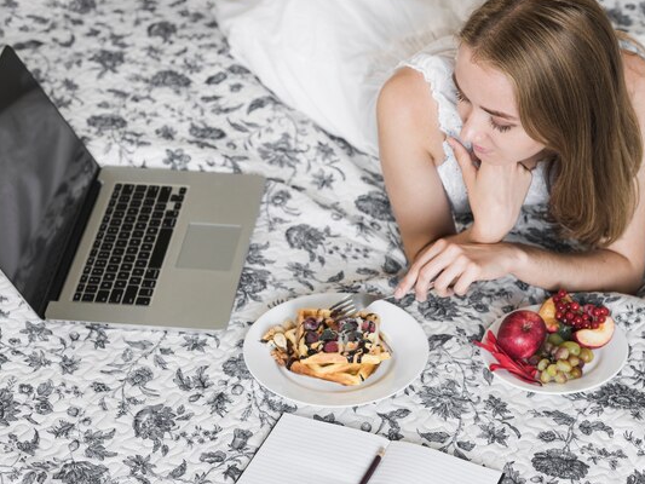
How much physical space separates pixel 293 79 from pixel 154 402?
80 centimetres

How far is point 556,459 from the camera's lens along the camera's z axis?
1245 millimetres

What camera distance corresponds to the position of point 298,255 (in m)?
1.64

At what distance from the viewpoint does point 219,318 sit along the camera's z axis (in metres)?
1.49

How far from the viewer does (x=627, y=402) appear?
1319mm

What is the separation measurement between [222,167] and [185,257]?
264 millimetres

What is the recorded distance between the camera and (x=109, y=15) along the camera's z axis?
88.9 inches

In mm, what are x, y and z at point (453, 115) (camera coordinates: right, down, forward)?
(219, -212, 1616)

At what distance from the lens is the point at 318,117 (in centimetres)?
191

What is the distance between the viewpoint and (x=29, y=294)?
1485mm

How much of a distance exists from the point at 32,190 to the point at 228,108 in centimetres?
52

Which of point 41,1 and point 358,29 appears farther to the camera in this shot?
point 41,1

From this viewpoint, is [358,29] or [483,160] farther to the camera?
[358,29]

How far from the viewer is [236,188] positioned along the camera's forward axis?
1761 mm

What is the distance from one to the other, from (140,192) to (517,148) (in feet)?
2.25

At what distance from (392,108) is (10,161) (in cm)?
63

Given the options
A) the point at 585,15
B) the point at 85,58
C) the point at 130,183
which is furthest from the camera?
the point at 85,58

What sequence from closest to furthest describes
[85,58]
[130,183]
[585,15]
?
1. [585,15]
2. [130,183]
3. [85,58]

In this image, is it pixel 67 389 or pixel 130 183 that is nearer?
pixel 67 389

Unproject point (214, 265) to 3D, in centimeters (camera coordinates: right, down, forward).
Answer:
(-18, 4, 160)

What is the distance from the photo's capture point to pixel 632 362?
4.52 feet

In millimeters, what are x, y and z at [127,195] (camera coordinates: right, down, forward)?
(-353, -84, 1743)

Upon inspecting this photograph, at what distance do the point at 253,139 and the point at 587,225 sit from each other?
666 mm
